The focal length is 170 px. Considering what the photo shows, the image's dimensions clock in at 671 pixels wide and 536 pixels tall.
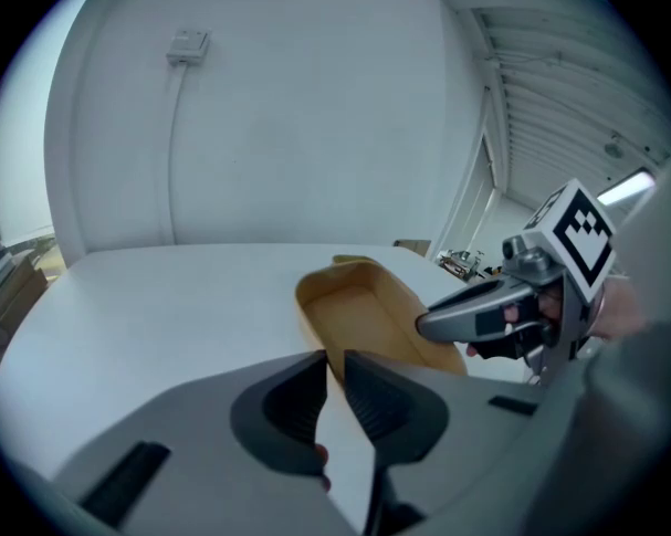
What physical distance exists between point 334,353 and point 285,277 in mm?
242

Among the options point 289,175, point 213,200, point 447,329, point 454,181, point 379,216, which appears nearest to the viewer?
point 447,329

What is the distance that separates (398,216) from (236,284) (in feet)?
2.924

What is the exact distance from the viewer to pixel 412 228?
108.7 cm

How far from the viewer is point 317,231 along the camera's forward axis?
0.634m

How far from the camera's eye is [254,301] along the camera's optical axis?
26.9 centimetres

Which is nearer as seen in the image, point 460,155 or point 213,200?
point 213,200

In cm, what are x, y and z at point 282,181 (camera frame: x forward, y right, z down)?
(45.8, -16.0, -26.1)

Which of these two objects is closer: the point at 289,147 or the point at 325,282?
the point at 325,282

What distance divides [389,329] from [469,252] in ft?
17.391

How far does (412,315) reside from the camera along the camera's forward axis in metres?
0.153

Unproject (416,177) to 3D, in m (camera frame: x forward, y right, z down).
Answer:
(0.821, 0.456, -0.515)

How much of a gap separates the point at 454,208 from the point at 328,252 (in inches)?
62.25

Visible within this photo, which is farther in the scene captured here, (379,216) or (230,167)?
(379,216)

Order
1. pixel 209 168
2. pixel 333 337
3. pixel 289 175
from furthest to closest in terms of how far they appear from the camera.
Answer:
pixel 289 175 → pixel 209 168 → pixel 333 337

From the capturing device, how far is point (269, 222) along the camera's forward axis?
0.501 m

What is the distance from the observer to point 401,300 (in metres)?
0.159

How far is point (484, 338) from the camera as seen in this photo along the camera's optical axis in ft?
0.309

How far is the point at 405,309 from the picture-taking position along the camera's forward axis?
0.517 ft

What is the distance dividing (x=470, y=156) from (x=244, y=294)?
2.036 m

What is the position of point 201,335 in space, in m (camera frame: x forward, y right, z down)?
(0.184, -0.184, 0.093)

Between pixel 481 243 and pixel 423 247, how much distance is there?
408.4cm

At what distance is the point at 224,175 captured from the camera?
1.171ft
